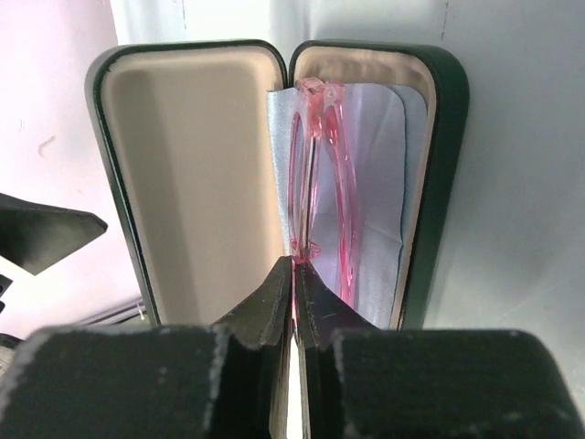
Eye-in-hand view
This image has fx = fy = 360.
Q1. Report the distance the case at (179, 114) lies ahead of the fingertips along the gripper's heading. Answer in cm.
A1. 2.1 cm

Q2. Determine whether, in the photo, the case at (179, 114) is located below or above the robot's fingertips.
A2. Above

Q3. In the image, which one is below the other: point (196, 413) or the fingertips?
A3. Point (196, 413)

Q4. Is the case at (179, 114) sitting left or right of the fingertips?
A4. Left

